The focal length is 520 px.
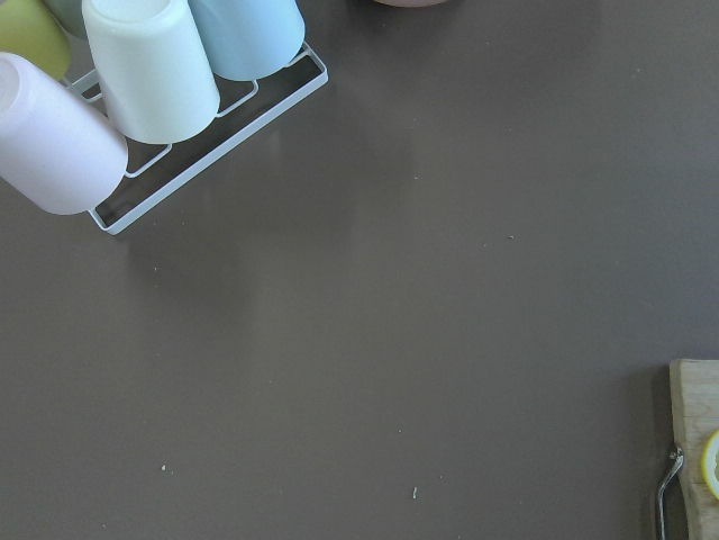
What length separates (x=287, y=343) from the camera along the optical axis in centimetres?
40.2

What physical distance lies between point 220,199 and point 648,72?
14.68 inches

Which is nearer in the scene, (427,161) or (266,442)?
(266,442)

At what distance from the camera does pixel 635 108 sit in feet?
1.414

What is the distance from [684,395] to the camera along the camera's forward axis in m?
0.368

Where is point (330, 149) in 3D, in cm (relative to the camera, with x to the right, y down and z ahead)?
(-2.4, -10.3, 43.4)

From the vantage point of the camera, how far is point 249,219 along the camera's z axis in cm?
42.4

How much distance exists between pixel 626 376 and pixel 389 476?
190 millimetres

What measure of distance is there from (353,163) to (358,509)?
265 millimetres

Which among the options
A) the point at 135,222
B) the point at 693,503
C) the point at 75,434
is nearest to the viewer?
the point at 693,503

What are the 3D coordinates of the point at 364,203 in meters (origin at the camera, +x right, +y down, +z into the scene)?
(0.004, -0.057, 0.423)

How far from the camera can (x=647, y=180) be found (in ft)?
1.371

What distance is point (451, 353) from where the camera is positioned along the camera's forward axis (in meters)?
0.396

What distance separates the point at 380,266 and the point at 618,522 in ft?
0.820

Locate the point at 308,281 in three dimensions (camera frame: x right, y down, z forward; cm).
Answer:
(-4.1, 0.7, 41.2)

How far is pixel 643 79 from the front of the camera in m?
0.436

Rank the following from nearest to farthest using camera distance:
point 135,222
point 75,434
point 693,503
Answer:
point 693,503
point 75,434
point 135,222

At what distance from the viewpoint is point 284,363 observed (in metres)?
0.399

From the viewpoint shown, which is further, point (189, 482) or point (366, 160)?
point (366, 160)

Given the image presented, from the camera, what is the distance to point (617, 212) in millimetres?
414

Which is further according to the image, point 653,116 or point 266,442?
point 653,116

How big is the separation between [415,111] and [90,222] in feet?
0.929

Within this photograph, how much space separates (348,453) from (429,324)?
113 millimetres
